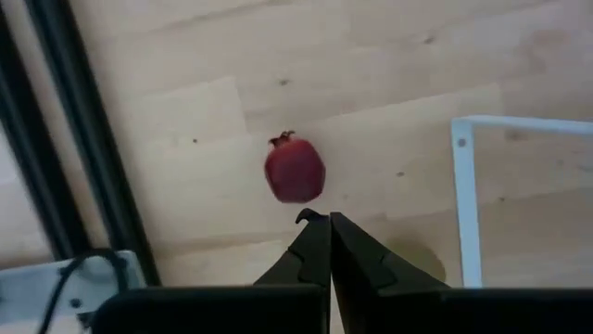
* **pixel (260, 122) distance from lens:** 24.2 cm
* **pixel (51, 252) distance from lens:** 25.9 cm
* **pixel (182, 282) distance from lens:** 27.8 cm
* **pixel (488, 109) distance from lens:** 22.7 cm
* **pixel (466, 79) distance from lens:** 22.4 cm
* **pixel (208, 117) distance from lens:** 24.4 cm
